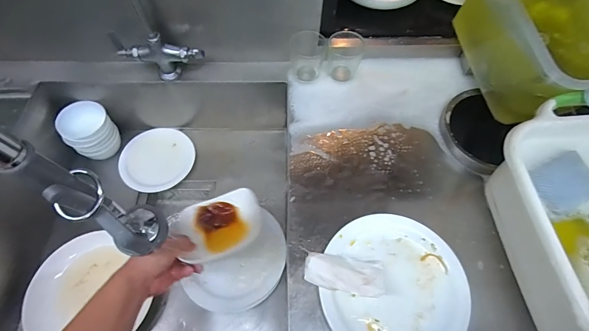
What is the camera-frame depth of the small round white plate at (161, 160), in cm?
85.2
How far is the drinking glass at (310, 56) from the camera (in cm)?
71.2
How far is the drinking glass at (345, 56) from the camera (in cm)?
71.5
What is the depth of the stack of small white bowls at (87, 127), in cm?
80.8
